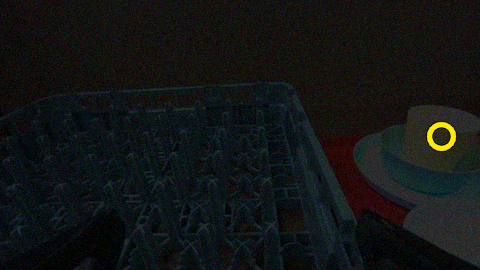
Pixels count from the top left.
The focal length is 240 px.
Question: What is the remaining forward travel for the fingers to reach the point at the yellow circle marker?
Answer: 19.2 centimetres.

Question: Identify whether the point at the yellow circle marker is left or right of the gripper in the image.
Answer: Right.

